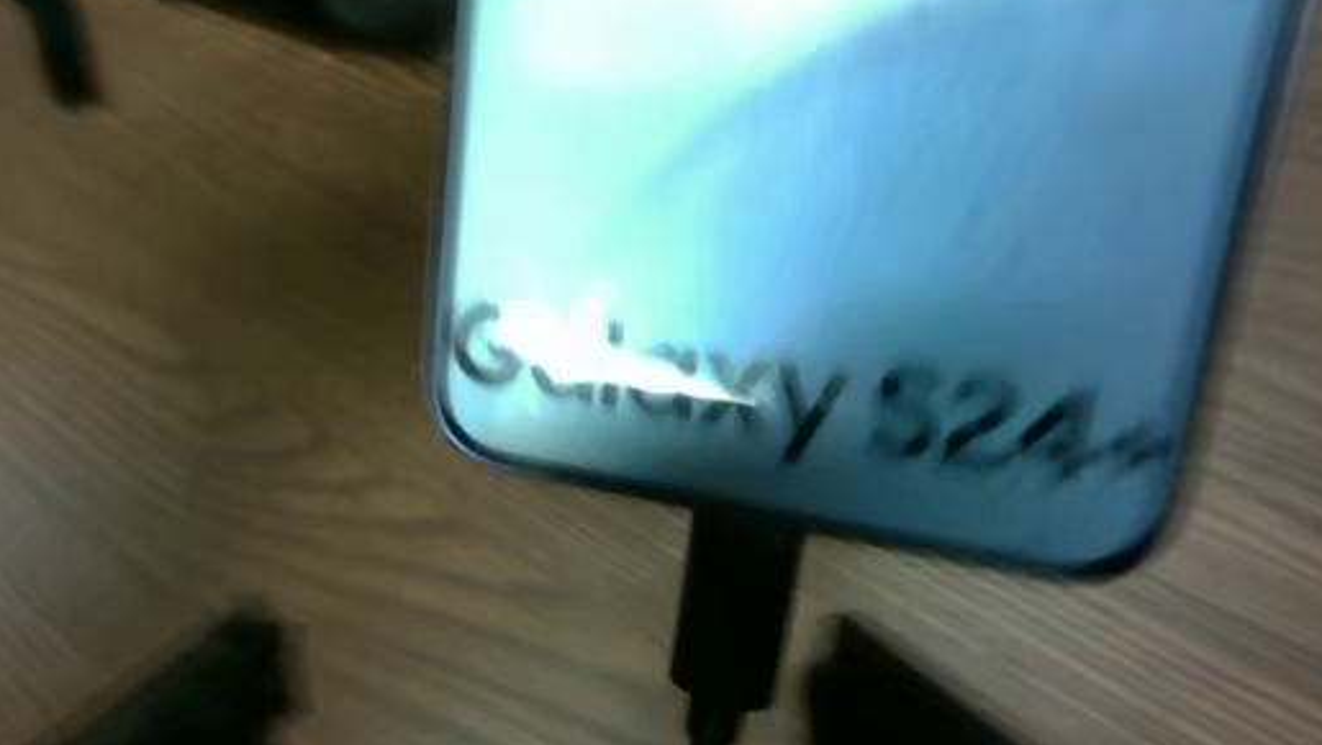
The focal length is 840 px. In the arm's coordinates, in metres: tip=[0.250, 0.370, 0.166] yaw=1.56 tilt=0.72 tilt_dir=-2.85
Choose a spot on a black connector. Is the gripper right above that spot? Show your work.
Black connector: pixel (750, 584)
Spot straight below the gripper: (709, 597)
Error right in the image: about 0.021 m
Error up in the image: about 0.008 m
Image right, in the arm's axes = (cos(yaw), sin(yaw)) = (cos(1.56), sin(1.56)) = (0.011, 1.000)
Image up, in the arm's axes = (-sin(yaw), cos(yaw)) = (-1.000, 0.011)
Move = error right * image right + error up * image up = 0.021 * (0.011, 1.000) + 0.008 * (-1.000, 0.011) = (-0.008, 0.021) m
New position = tip + move = (0.250, 0.370) + (-0.008, 0.021) = (0.242, 0.391) m
Distance to move = sqrt((-0.008)^2 + 0.021^2) = 0.022 m
Lined up (within 0.02 m)? 0.022 >= 0.02, so no
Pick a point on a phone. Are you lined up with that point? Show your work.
Phone: pixel (863, 119)
Spot straight below the gripper: (709, 597)
Error right in the image: about 0.034 m
Error up in the image: about 0.048 m
Image right, in the arm's axes = (cos(yaw), sin(yaw)) = (cos(1.56), sin(1.56)) = (0.011, 1.000)
Image up, in the arm's axes = (-sin(yaw), cos(yaw)) = (-1.000, 0.011)
Move = error right * image right + error up * image up = 0.034 * (0.011, 1.000) + 0.048 * (-1.000, 0.011) = (-0.048, 0.035) m
New position = tip + move = (0.250, 0.370) + (-0.048, 0.035) = (0.202, 0.405) m
Distance to move = sqrt((-0.048)^2 + 0.035^2) = 0.059 m
Lined up (within 0.02 m)? 0.059 >= 0.02, so no
